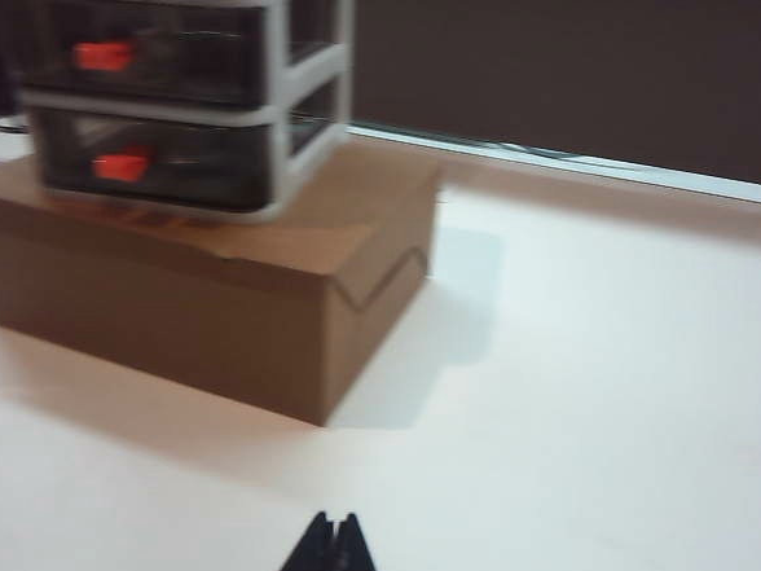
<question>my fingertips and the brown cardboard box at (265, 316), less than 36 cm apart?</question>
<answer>Yes</answer>
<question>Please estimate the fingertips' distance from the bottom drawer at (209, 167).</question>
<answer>22.9 cm</answer>
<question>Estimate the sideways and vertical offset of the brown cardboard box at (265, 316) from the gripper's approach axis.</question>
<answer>Left by 5.6 cm, down by 6.9 cm</answer>
